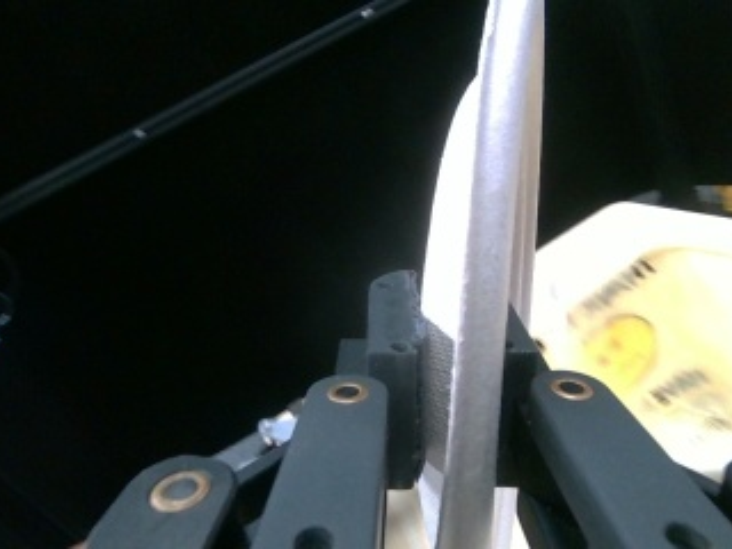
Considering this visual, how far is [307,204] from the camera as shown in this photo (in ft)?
4.330

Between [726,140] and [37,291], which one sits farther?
[726,140]

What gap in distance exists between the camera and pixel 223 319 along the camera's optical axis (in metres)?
1.349

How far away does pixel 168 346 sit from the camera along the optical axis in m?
1.332

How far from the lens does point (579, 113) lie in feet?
4.955

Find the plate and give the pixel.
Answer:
(499,229)

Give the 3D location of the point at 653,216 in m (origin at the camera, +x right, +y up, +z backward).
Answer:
(0.375, 0.076, -0.633)

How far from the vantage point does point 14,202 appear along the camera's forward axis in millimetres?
1130

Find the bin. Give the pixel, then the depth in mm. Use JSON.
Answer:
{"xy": [701, 332], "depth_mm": 350}

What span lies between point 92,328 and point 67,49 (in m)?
0.650

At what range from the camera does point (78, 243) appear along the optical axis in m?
1.206

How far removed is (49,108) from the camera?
1108 millimetres

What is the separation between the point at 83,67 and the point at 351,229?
0.719 metres

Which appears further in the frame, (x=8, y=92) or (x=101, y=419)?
(x=101, y=419)

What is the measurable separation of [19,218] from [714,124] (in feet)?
5.882

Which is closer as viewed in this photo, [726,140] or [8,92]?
[8,92]

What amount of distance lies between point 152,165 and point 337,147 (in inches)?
17.81

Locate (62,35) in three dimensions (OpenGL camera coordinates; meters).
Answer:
(-0.648, 0.512, -1.079)

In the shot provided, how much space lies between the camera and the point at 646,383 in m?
0.364
